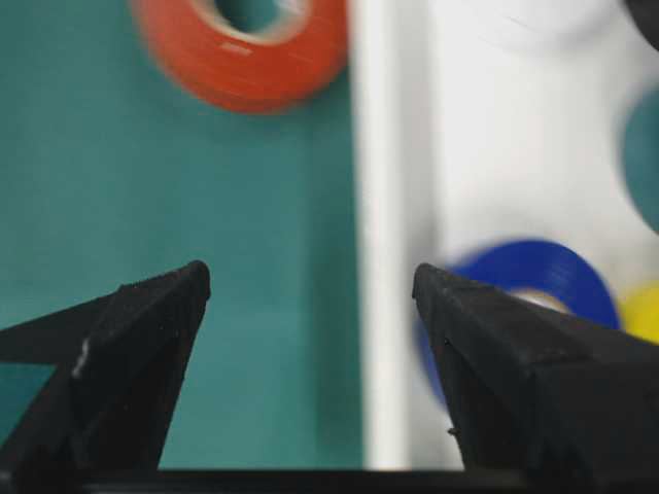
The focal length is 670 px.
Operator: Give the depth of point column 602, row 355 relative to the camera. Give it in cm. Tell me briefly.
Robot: The depth of point column 602, row 355 is 9.1cm.
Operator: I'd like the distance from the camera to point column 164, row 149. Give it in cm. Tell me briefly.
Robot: Point column 164, row 149 lies at roughly 23.6cm from the camera.
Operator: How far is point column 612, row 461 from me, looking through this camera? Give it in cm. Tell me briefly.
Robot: The camera is separated from point column 612, row 461 by 7.4cm.
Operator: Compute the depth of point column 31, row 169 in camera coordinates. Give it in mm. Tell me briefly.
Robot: Point column 31, row 169 has a depth from the camera of 226mm.
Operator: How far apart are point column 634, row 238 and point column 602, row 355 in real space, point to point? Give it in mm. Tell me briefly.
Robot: As the crow flies, point column 634, row 238 to point column 602, row 355 is 204mm.
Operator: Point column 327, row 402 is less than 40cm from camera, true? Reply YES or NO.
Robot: YES
